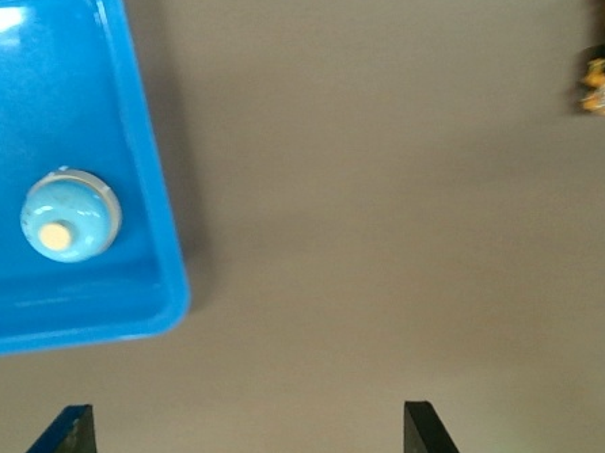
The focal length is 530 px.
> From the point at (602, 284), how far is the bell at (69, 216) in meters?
0.407 m.
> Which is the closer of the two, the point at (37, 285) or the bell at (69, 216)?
The bell at (69, 216).
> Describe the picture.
A blue tray holding a round light-blue object with a cream button sits on a plain greyish-tan surface, with a small orange-yellow item at the right edge and dark gripper tips at the bottom.
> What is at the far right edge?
It is a small, blurry orange-yellow object that is partly cut off.
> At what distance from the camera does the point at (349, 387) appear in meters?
0.456 m.
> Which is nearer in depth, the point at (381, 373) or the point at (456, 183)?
The point at (456, 183).
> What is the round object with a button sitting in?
A blue tray
